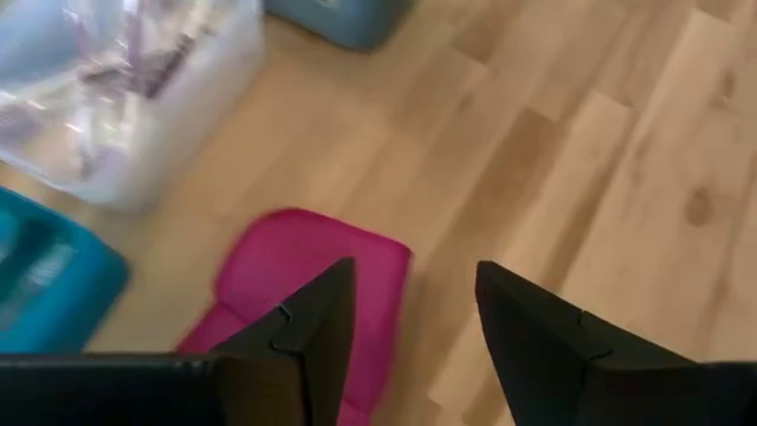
1. How far does the TCP still need to travel forward to reach the level of the magenta pouch at (308, 266)? Use a full sentence.
The approach-axis offset between the TCP and the magenta pouch at (308, 266) is 11.3cm.
2. What lateral offset do the fingertips have to make up to be aligned with the magenta pouch at (308, 266)? Use a full sentence.
I need to move sideways to line up with the magenta pouch at (308, 266), and the move is 5.5cm to the left.
